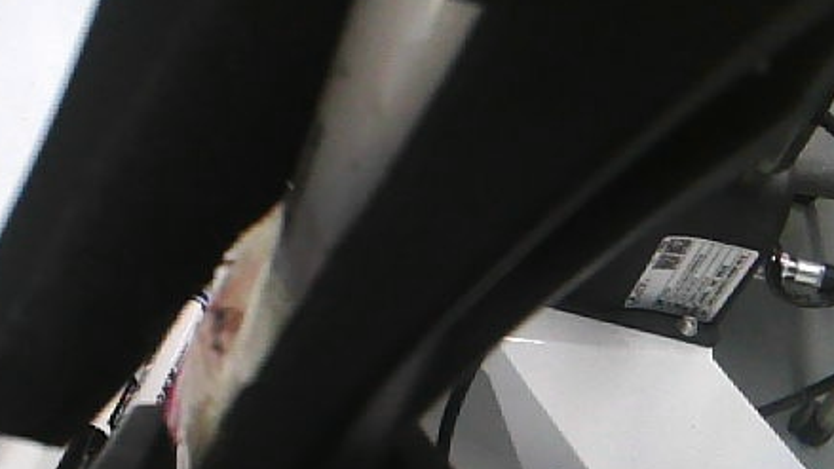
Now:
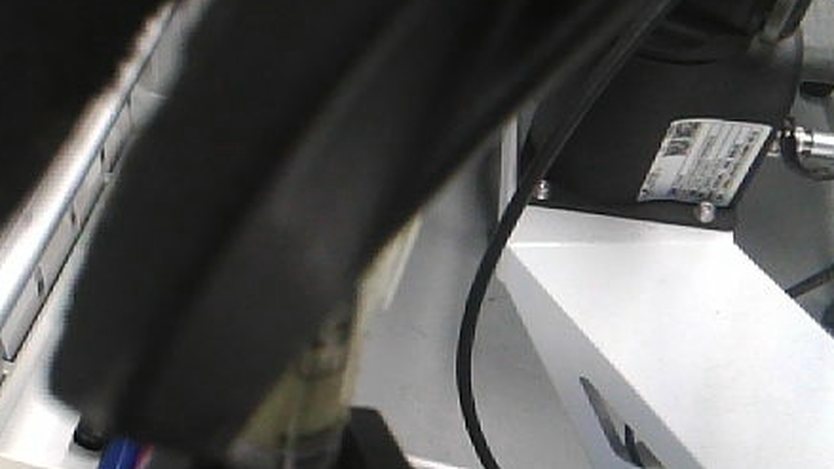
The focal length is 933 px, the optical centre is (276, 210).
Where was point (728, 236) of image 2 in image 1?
[708, 351]
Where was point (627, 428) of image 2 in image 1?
out of view
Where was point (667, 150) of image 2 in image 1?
[657, 264]
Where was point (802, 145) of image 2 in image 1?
[787, 270]
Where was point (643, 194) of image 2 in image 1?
[629, 302]
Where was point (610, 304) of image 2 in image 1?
[588, 407]
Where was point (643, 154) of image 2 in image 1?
[633, 264]
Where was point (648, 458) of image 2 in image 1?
out of view
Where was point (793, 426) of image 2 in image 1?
out of view
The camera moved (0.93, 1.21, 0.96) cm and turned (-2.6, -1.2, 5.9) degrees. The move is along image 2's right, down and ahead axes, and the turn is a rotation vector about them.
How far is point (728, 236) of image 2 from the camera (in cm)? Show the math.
Match in image 1: (708, 351)
Lens distortion: small
Corrected for the turn = (708, 351) rotated by (2.6, 1.2, -5.9) degrees = (740, 263)
Shift in y = 263 - 236 = 27 px
Pixels from centre = 263 - 210 = 53 px
Depth = (focal length × move down - pixels from centre × move ahead) / shift = (933 × 1.21 - 53 × 0.96) / 27 = (1128.93 - 50.88) / 27 = 1078.05 / 27 = 39.9 cm
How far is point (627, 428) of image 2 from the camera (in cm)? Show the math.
Match in image 1: out of view, so can't triangulate
Depth by eye ≈ 40.3 cm
